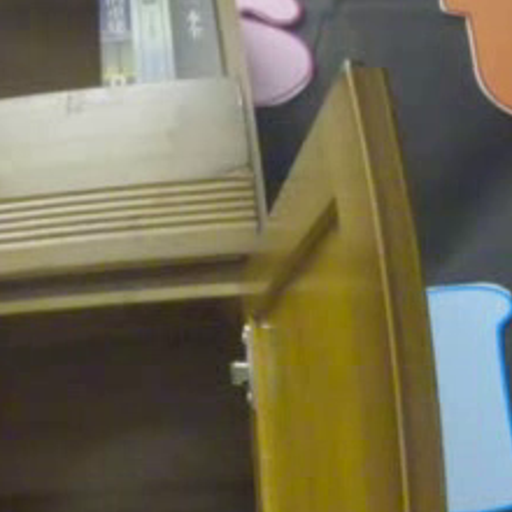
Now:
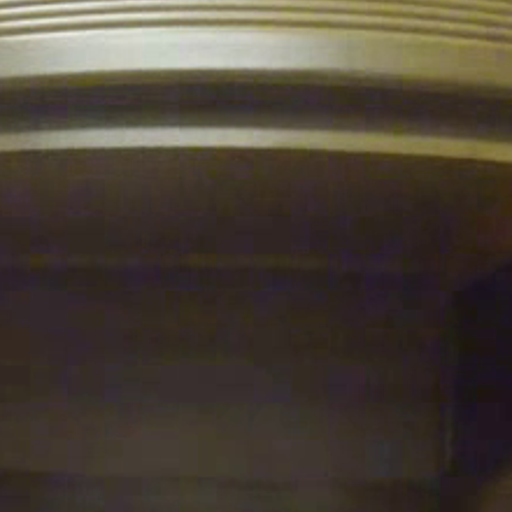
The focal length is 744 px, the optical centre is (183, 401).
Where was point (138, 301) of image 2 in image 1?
[19, 365]
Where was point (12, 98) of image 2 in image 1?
out of view
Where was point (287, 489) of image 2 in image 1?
[139, 490]
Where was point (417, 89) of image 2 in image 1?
[90, 270]
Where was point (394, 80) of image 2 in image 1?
[76, 267]
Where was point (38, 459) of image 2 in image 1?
out of view
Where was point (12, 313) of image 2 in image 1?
out of view
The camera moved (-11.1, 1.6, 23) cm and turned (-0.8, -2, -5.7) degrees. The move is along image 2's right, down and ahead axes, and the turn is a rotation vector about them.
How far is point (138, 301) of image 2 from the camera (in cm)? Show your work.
Same point in image 1: (19, 365)
Lens distortion: too large to triangulate
Depth ≈ 58.4 cm
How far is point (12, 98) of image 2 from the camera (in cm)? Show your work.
Same point in image 1: out of view, so can't triangulate
Depth ≈ 23.7 cm
